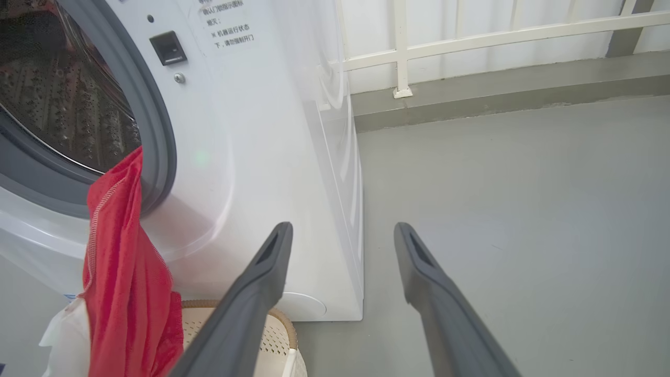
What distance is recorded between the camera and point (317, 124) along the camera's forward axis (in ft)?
0.751

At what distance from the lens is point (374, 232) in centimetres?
59.3

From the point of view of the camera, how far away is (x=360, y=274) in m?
0.417

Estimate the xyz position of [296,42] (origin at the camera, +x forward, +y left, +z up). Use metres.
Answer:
(0.187, 0.028, 0.107)

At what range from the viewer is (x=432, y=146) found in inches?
32.01

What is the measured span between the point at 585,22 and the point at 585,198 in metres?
0.678

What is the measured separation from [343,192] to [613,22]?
44.65 inches

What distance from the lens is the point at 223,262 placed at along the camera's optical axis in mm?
334

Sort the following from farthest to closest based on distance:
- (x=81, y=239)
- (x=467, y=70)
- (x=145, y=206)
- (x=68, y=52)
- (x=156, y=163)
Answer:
(x=467, y=70) > (x=68, y=52) > (x=81, y=239) > (x=145, y=206) > (x=156, y=163)

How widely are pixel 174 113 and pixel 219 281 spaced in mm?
248

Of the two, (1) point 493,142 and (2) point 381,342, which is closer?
(2) point 381,342

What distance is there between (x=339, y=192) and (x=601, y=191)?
63.7 centimetres

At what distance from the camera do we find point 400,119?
3.035 feet

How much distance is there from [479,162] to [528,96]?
0.368m

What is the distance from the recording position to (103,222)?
243 millimetres

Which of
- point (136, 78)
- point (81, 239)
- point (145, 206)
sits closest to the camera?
point (136, 78)

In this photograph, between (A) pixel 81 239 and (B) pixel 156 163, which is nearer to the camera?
(B) pixel 156 163

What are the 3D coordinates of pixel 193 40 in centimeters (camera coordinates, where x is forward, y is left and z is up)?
(18.1, 10.2, 10.6)

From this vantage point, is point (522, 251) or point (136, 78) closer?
point (136, 78)

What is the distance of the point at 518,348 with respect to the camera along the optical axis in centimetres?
36.3

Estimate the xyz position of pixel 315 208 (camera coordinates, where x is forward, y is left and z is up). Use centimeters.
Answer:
(26.1, 1.9, -2.2)

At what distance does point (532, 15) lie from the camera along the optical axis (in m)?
0.812

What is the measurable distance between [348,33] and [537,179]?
723 mm
